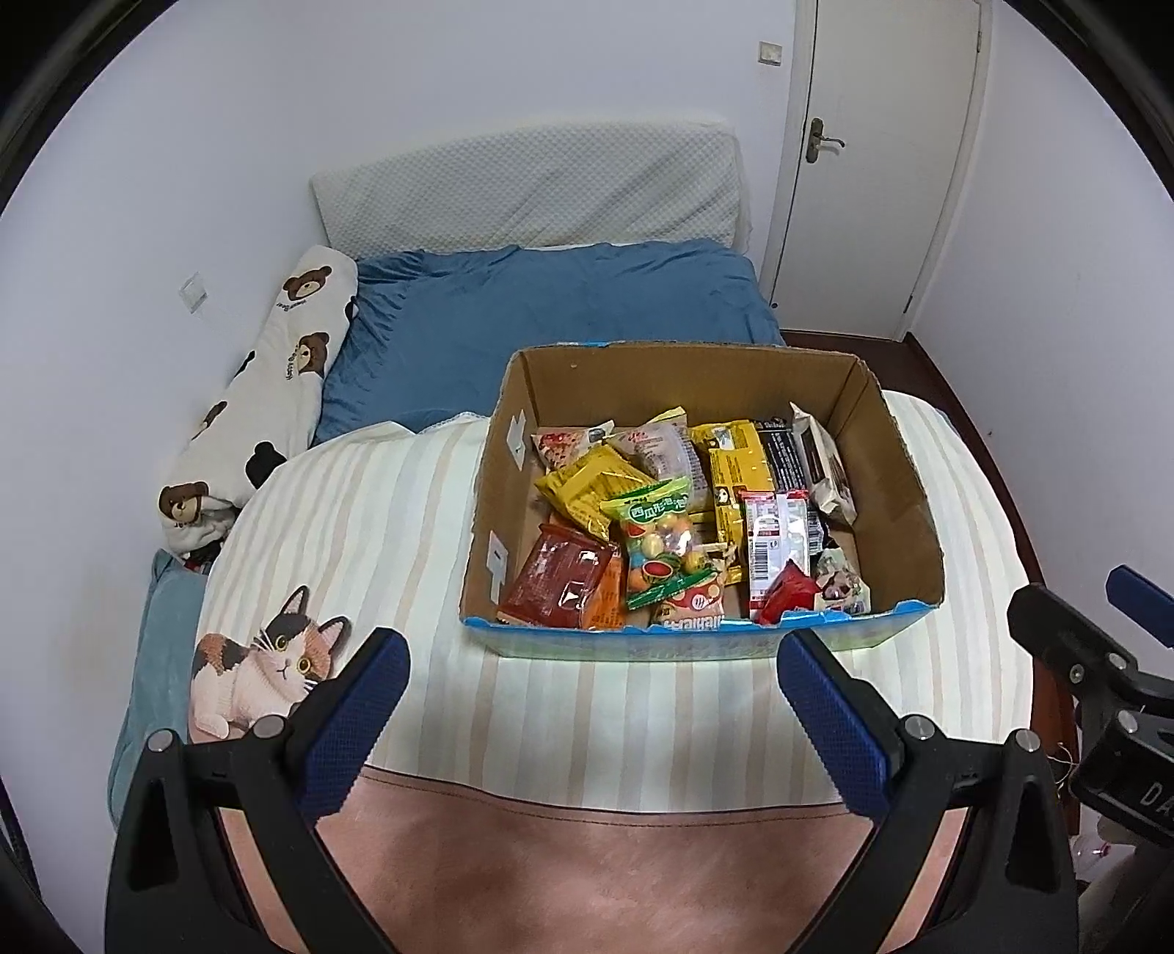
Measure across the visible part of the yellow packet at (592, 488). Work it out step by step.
True size ≈ 7.2 cm
Opposite edges: (564, 519), (622, 456)
Apparent size = sqrt((622 - 564)^2 + (519 - 456)^2) = 86 px
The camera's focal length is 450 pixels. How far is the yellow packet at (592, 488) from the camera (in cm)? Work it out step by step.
Depth = focal length * true size / apparent size = 450 * 7.2 / 86 = 37.7 cm
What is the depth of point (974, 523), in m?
0.371
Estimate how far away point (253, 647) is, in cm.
33.2
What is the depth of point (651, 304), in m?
1.186
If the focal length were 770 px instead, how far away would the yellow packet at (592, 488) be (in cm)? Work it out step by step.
Depth = focal length * true size / apparent size = 770 * 7.2 / 86 = 64.5 cm
